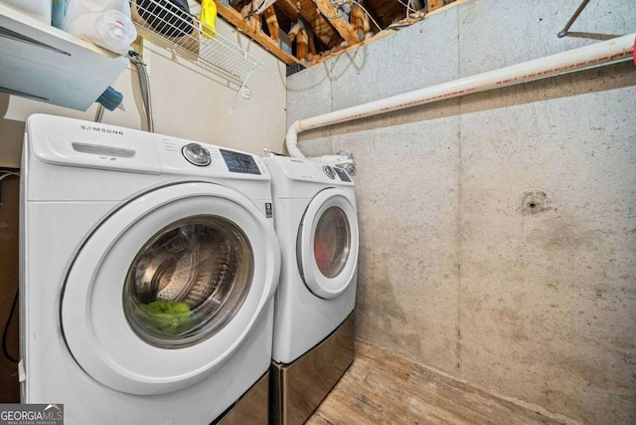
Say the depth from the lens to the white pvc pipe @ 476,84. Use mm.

~1246 millimetres

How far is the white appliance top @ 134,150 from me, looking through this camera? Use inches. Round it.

~28 inches

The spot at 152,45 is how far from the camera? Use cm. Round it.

~137 centimetres

